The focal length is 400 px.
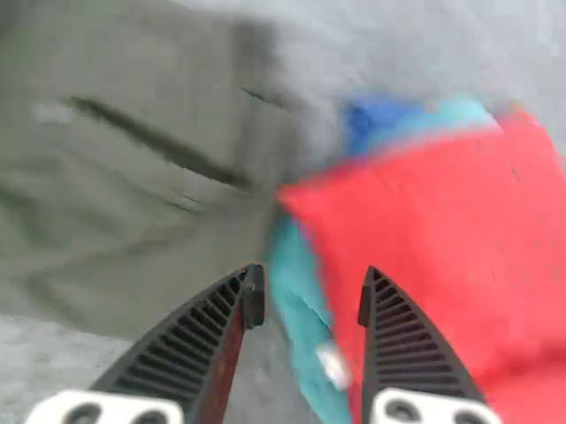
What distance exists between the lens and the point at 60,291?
0.20 meters

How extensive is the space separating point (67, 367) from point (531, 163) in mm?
252

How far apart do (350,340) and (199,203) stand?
0.10 m

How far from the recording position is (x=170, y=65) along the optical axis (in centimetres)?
21.3

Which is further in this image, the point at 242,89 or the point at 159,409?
the point at 242,89

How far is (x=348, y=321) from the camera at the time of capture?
0.18m

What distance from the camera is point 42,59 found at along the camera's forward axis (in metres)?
0.20

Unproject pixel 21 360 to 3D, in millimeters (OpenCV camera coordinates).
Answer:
(-133, 73, 196)

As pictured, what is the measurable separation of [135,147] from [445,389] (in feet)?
0.60

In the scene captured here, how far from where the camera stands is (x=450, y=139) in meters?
0.19

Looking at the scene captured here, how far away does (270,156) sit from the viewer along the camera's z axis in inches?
8.84

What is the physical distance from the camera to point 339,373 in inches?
7.43

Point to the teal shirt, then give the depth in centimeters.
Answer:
(301, 309), 20.9 centimeters

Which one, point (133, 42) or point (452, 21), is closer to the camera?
point (133, 42)

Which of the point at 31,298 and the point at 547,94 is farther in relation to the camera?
the point at 547,94

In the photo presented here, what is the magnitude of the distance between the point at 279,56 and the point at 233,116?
4.3 cm

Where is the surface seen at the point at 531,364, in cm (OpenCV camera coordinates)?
(10.8, 6.8, 17.9)

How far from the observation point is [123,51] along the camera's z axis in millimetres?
208
